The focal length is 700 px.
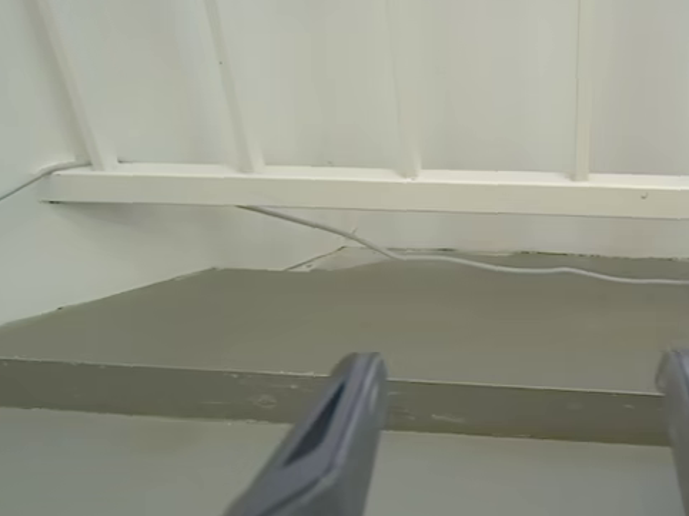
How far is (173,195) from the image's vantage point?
918 millimetres

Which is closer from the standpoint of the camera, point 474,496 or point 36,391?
point 474,496

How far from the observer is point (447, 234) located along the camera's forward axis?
106.8cm

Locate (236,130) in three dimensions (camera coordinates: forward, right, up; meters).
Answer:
(0.857, -0.117, 0.145)

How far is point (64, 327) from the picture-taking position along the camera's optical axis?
99.5 centimetres

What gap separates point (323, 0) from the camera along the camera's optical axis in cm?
99.3

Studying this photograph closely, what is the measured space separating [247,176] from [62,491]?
1.330ft

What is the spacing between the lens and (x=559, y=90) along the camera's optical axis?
93.9 cm

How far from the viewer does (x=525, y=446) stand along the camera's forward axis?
75.0 centimetres

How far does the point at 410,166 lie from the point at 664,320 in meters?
0.368

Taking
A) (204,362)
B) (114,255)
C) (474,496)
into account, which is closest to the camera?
(474,496)

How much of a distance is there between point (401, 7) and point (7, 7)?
45.1cm

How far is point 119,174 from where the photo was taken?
93.1cm

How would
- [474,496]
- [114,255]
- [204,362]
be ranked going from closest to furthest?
1. [474,496]
2. [204,362]
3. [114,255]

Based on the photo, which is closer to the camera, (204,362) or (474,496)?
(474,496)

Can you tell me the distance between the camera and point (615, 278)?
0.920 m

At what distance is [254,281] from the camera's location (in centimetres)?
105.5

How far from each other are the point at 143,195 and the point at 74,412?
28.4cm

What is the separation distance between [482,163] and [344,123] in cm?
21.1

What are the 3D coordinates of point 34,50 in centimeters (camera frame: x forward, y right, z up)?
(91.1, -34.7, 23.7)

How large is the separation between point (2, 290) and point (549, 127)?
75.1 cm

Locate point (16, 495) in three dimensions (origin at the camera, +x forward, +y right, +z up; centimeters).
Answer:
(82.2, -34.9, -25.9)
